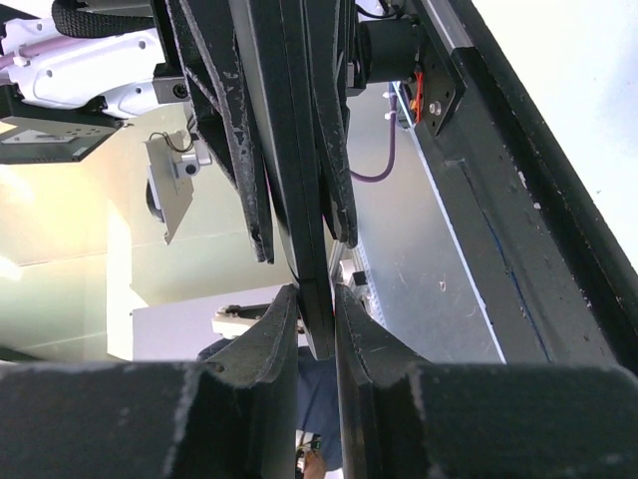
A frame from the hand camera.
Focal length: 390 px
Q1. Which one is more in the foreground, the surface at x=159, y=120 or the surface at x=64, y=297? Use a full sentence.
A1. Of the surface at x=159, y=120 and the surface at x=64, y=297, the shallower in depth is the surface at x=159, y=120.

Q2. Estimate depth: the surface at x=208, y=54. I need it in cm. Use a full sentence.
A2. In camera coordinates, the surface at x=208, y=54 has a depth of 9.2cm.

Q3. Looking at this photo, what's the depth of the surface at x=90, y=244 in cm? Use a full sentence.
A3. The depth of the surface at x=90, y=244 is 165.5cm.

